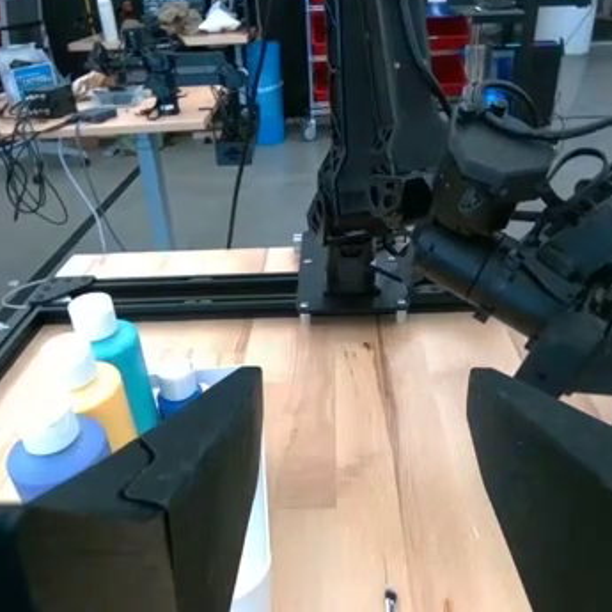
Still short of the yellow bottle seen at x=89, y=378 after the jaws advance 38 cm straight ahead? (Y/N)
N
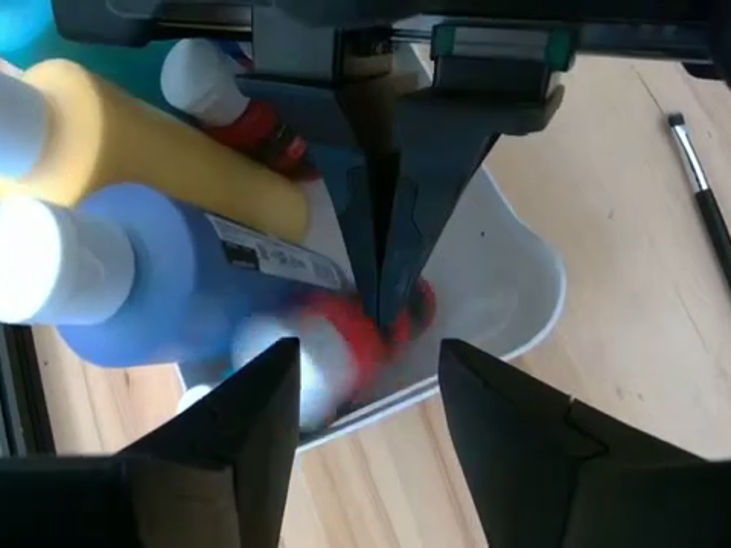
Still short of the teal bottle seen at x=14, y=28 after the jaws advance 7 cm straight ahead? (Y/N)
N
